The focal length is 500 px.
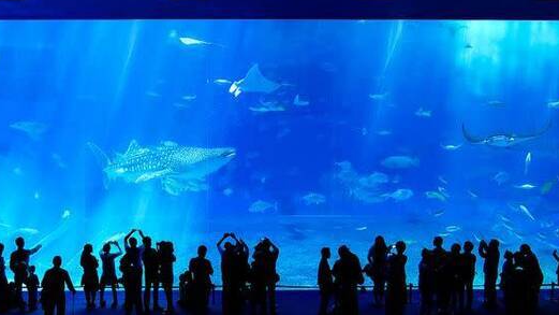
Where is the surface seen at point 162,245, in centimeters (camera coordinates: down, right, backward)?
(113, -150, -639)

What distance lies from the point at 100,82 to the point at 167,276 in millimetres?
57619

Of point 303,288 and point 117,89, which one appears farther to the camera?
point 117,89

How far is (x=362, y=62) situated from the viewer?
54256 mm

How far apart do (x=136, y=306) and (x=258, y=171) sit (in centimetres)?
3608

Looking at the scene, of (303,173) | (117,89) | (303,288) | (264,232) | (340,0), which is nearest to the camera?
(340,0)

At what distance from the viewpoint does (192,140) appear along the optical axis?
153 feet

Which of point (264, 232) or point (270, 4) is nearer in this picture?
point (270, 4)

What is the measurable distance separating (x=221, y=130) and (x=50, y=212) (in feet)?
55.0

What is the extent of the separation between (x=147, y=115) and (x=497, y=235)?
37.4 m

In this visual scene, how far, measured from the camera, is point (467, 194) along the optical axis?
1627 inches

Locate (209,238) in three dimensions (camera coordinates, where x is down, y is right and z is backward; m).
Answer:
(5.54, -4.81, -34.30)

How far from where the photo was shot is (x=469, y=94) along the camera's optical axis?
54.0 m

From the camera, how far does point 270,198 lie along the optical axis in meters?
41.1

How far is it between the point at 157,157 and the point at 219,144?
14185 millimetres

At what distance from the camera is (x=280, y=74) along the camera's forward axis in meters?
42.2

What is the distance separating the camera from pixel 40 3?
7149mm

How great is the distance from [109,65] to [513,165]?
42.9m

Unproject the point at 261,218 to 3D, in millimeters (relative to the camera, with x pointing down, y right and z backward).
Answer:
(4421, -1319, -35989)

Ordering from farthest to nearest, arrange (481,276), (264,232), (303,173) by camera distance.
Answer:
(303,173)
(264,232)
(481,276)

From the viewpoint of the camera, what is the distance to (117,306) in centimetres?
698

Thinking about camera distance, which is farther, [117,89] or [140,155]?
[117,89]

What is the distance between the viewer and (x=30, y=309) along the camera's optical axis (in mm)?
6672
